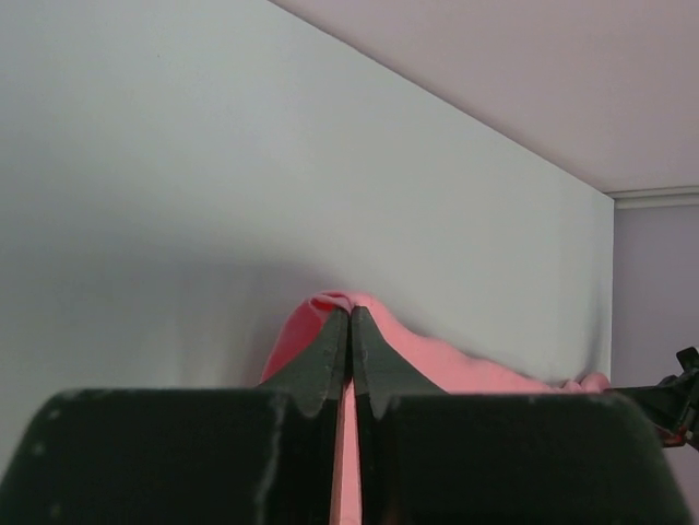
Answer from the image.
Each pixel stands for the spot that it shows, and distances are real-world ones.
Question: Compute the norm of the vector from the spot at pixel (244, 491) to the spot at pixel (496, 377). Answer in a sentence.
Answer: The Euclidean distance from the spot at pixel (244, 491) to the spot at pixel (496, 377) measures 32.1 cm.

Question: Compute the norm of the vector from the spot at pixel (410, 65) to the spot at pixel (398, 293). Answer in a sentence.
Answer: The Euclidean distance from the spot at pixel (410, 65) to the spot at pixel (398, 293) measures 12.2 cm.

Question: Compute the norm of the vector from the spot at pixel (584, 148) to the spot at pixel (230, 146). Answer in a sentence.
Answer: The Euclidean distance from the spot at pixel (584, 148) to the spot at pixel (230, 146) measures 36.4 cm.

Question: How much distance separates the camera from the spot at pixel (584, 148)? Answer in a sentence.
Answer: The estimated depth of the spot at pixel (584, 148) from the camera is 40.1 cm.

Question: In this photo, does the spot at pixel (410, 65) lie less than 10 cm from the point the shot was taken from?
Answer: Nope

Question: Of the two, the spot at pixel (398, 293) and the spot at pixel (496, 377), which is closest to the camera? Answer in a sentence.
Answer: Looking at the spot at pixel (398, 293) and the spot at pixel (496, 377), what sits nearer the lens is the spot at pixel (398, 293).

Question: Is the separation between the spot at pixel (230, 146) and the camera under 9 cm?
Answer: Nope

